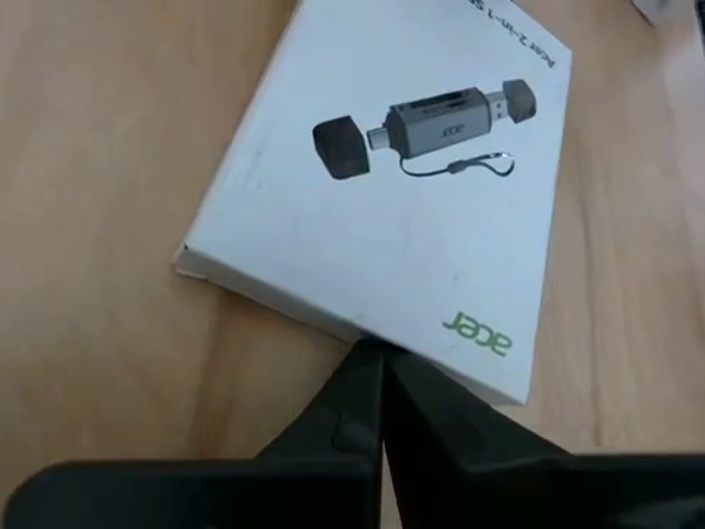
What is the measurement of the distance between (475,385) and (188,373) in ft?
0.198

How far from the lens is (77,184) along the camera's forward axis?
0.088 m

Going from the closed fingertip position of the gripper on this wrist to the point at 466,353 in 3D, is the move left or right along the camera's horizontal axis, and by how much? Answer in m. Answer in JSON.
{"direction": "right", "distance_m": 0.019}

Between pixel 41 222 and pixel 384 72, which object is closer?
pixel 41 222

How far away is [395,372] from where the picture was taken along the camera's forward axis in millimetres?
86

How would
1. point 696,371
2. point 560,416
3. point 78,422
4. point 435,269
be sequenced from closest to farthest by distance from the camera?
1. point 78,422
2. point 435,269
3. point 560,416
4. point 696,371

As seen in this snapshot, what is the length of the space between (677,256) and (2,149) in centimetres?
21.8

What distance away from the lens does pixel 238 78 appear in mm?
112

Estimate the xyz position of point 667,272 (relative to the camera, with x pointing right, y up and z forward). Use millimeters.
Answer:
(118, -3, 182)

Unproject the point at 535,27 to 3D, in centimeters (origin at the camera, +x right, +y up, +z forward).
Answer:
(5.2, 6.8, 13.9)

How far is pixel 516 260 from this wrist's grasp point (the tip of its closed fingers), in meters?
0.040

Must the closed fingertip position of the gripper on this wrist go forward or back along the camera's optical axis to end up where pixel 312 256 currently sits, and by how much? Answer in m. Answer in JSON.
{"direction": "back", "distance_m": 0.019}

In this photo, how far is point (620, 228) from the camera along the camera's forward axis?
0.175 m

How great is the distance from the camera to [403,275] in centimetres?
10.0

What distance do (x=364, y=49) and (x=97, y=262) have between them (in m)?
0.073

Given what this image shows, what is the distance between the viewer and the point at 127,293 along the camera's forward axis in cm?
8.7

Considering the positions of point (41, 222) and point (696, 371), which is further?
point (696, 371)

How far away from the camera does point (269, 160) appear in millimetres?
91

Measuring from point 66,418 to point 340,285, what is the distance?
0.173ft

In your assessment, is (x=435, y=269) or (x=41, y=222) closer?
(x=41, y=222)

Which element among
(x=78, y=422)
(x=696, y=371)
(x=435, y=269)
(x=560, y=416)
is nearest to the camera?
(x=78, y=422)

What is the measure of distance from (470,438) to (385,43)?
0.089m

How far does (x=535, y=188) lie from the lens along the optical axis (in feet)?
0.403

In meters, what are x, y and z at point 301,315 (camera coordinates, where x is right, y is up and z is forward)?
(-0.010, -0.010, 0.097)

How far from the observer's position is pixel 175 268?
0.301 ft

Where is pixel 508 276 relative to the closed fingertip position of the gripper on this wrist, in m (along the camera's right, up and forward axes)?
(0.031, 0.017, 0.003)

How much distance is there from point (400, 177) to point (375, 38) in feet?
0.111
